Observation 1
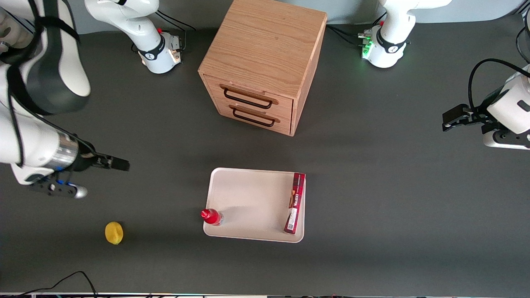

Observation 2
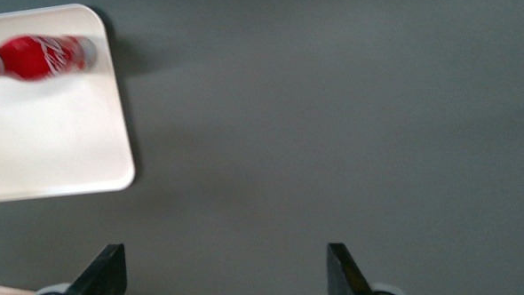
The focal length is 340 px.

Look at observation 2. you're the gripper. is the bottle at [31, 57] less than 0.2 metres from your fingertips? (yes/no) No.
